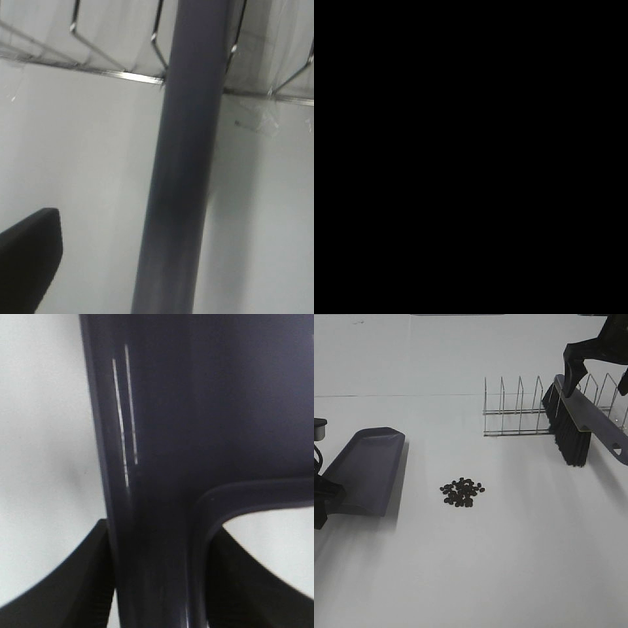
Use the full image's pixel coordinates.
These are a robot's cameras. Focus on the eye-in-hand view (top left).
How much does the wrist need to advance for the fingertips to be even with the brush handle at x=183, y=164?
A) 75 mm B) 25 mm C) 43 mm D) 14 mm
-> C
